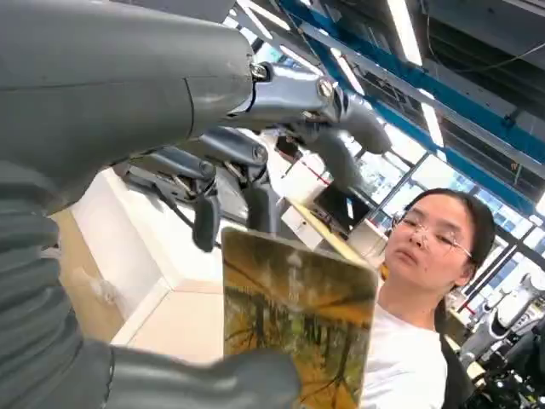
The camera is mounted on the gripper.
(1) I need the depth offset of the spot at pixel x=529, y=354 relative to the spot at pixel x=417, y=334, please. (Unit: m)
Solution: 0.79 m.
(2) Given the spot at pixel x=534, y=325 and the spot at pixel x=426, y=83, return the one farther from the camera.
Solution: The spot at pixel x=426, y=83.
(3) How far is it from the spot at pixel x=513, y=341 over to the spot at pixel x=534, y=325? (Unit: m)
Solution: 0.11 m.
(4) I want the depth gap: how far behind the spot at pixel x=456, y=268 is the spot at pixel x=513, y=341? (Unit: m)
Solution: 0.91 m.
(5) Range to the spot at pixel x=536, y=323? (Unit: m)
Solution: 1.50 m.
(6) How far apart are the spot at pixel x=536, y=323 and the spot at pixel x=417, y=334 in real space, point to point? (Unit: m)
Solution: 1.25 m.
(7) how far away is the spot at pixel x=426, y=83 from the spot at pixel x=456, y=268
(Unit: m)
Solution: 3.93 m.
